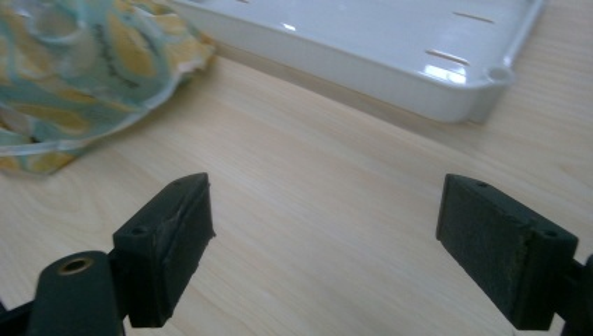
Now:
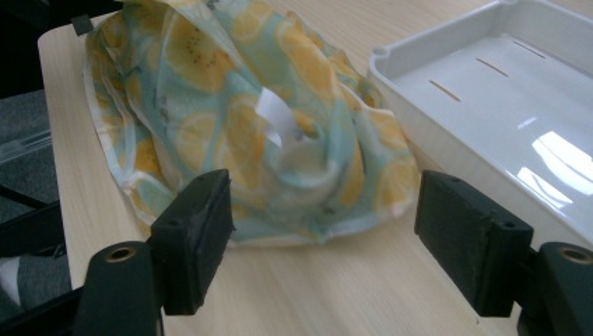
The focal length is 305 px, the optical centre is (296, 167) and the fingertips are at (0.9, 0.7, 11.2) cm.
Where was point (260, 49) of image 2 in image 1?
out of view
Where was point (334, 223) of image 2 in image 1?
[148, 97]
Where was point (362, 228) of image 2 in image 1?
[172, 94]
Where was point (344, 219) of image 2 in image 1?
[156, 93]
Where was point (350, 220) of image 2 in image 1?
[160, 93]
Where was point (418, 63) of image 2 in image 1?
out of view
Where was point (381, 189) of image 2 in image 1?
[167, 58]
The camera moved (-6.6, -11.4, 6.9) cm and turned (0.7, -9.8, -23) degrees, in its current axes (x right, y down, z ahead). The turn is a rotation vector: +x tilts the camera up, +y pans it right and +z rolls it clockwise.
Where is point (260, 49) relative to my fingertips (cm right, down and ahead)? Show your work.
Same point in image 1: out of view, so can't triangulate
Depth by eye ≈ 16.9 cm
Right of the camera = (x - centre x) · depth / focal length = (260 - 296) · 16.9 / 305 = -2.0 cm
Down from the camera = (y - centre y) · depth / focal length = (49 - 167) · 16.9 / 305 = -6.5 cm
Offset = (right, down, depth) - fingertips = (-2.0, -6.5, 16.9) - (0.9, 0.7, 11.2) = (-2.9, -7.2, 5.7) cm
Between the fingers? no
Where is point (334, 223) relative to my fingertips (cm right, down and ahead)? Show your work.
Same point in image 1: (148, 97)
Lens distortion: small
With the camera's turn undone = (148, 97) rotated by (-0.7, 9.8, 23) degrees = (242, 65)
Disparity in y = 65 - 223 = -158 px
Pixels from centre = 65 - 167 = -102 px
Depth = (focal length · move down - pixels from centre · move ahead) / disparity = (305 · (-11.4) - (-102) · 6.9) / (-158) = (-3477 - (-703.8)) / (-158) = -2773.2 / (-158) = 17.6 cm
Right of the camera = (x - centre x) · depth / focal length = (334 - 296) · 17.6 / 305 = 2.2 cm
Down from the camera = (y - centre y) · depth / focal length = (223 - 167) · 17.6 / 305 = 3.2 cm
Offset = (right, down, depth) - fingertips = (2.2, 3.2, 17.6) - (0.9, 0.7, 11.2) = (1.3, 2.5, 6.4) cm
Between the fingers? no
